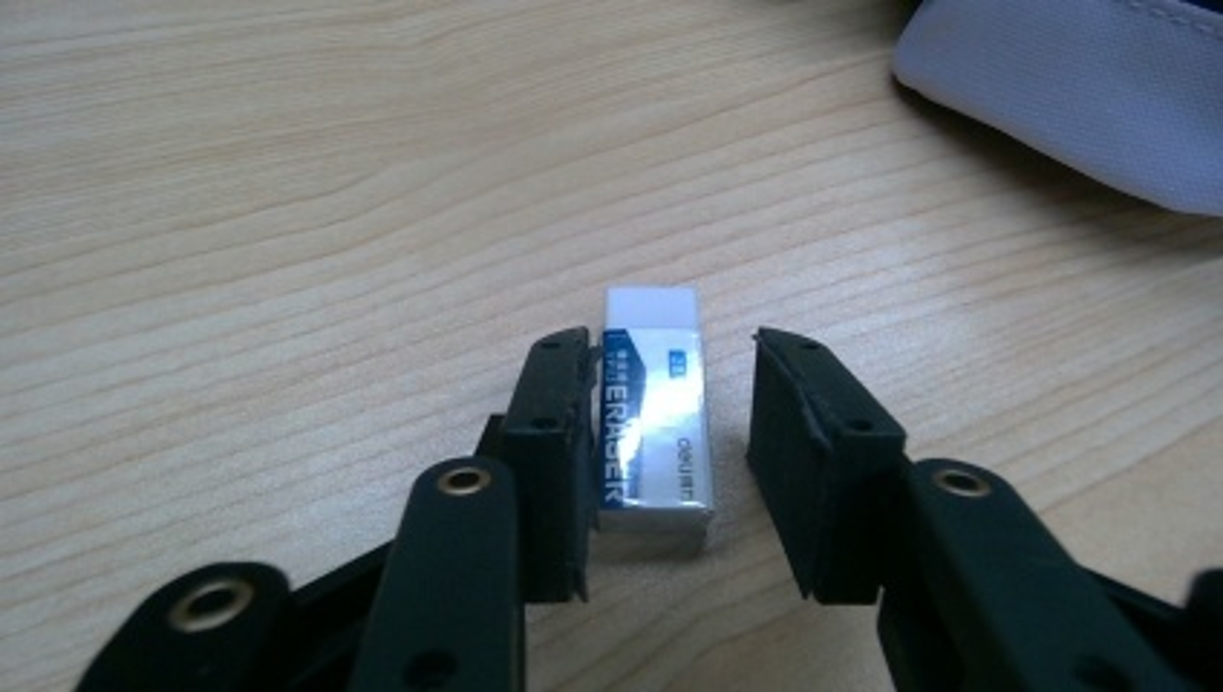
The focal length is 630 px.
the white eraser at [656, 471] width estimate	0.7 inches
